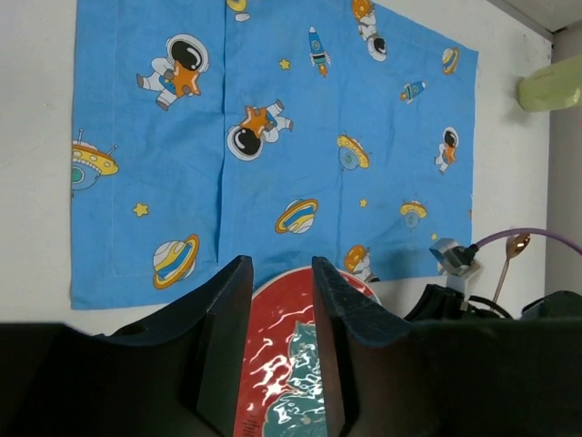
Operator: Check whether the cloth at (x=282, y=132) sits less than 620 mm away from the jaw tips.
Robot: yes
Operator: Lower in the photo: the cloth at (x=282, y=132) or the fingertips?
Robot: the fingertips
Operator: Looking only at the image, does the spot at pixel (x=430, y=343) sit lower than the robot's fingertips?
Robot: yes
